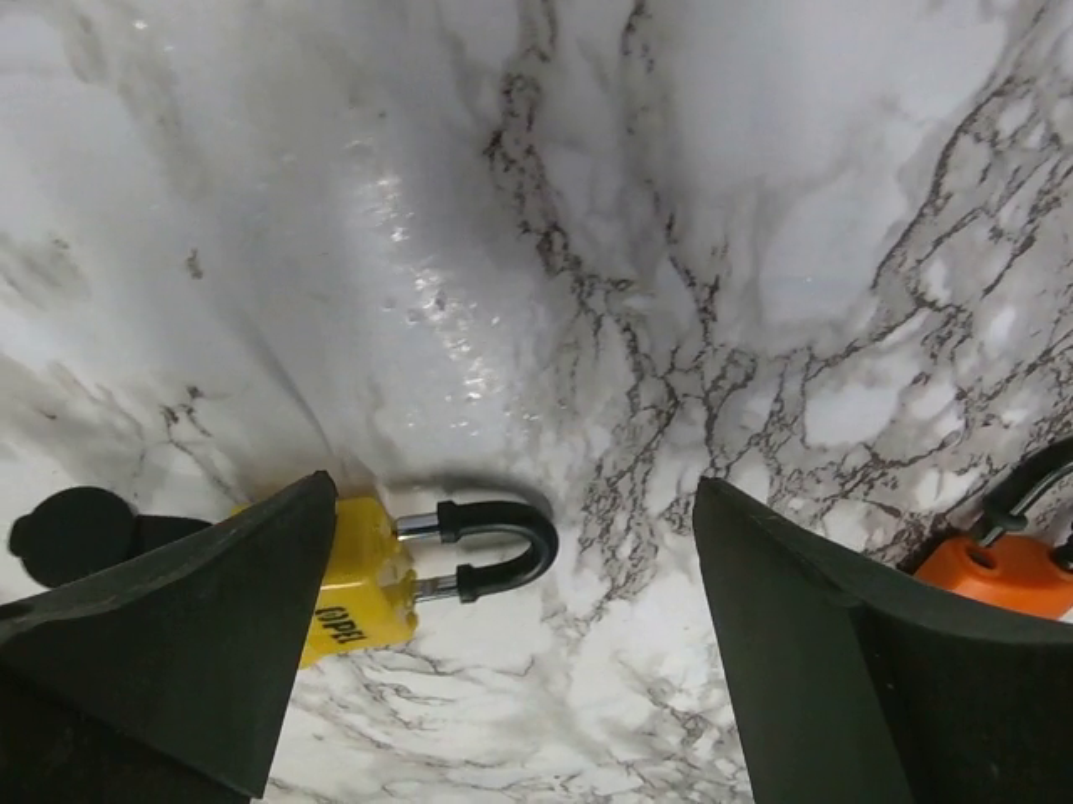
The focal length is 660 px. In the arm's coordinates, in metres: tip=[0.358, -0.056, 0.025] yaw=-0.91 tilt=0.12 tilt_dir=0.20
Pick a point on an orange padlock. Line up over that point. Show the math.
Orange padlock: pixel (990, 565)
Going straight down, the gripper lands at: (511, 455)
Gap right in the picture ~ 0.128 m
Gap up in the picture ~ -0.036 m
Picture right, in the arm's axes = (cos(yaw), sin(yaw)) = (cos(-0.91), sin(-0.91)) = (0.614, -0.790)
Picture up, in the arm's axes = (-sin(yaw), cos(yaw)) = (0.790, 0.614)
Move = gap right * picture right + gap up * picture up = 0.128 * (0.614, -0.790) + (-0.036) * (0.790, 0.614) = (0.050, -0.123) m
Goal = tip + move = (0.358, -0.056) + (0.050, -0.123) = (0.408, -0.179) m
Length of the move = sqrt(0.050**2 + (-0.123)**2) = 0.133 m
Lined up already (within 0.02 m)? 0.133 >= 0.02, so no
